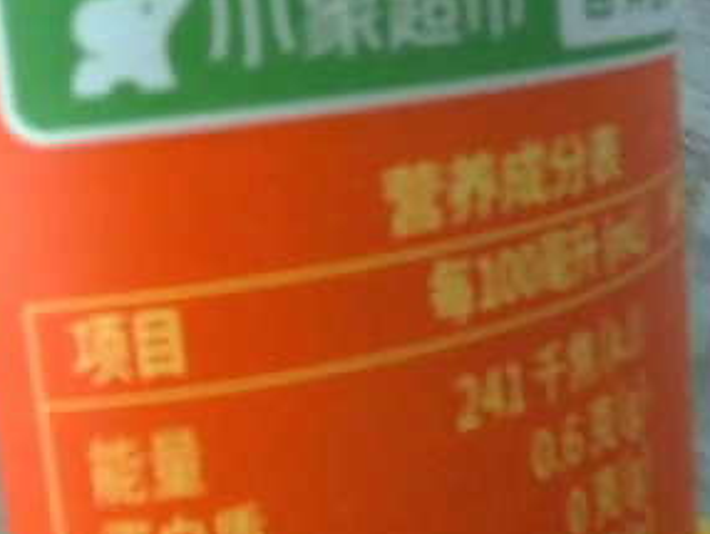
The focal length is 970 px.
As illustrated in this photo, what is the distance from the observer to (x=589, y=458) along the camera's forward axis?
56mm

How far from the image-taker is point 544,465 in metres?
0.054

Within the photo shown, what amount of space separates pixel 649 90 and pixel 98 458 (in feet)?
0.126

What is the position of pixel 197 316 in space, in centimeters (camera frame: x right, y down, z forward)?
(-0.7, 0.2, 4.6)

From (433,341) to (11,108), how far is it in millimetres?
23

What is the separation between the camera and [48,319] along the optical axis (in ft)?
0.149

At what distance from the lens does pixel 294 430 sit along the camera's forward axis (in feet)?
0.156

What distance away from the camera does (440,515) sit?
51 mm

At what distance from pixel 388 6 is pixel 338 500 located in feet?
0.079

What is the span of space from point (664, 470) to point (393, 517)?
2.0 cm

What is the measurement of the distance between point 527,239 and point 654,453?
1.7 centimetres

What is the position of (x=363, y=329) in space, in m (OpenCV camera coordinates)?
(0.000, 0.003, 0.048)

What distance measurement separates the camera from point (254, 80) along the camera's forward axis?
45 millimetres

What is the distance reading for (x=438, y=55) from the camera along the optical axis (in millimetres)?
48

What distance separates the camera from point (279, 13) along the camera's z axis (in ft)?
0.146

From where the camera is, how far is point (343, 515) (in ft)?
0.161

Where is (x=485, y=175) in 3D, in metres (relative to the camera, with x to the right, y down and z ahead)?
(0.007, -0.005, 0.050)
